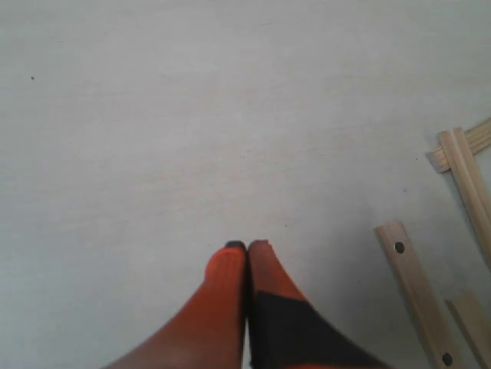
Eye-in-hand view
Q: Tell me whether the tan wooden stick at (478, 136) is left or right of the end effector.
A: Right
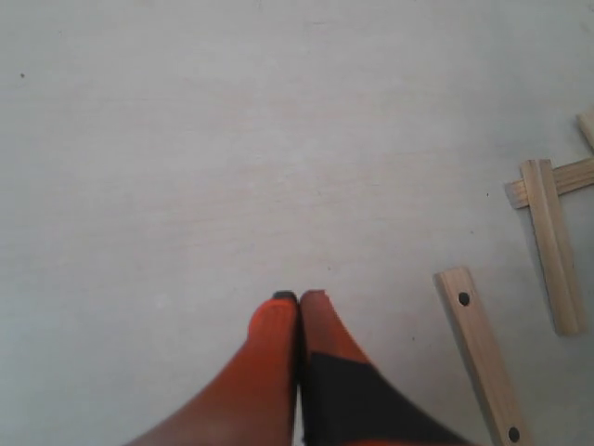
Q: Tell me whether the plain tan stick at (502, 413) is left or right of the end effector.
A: Right
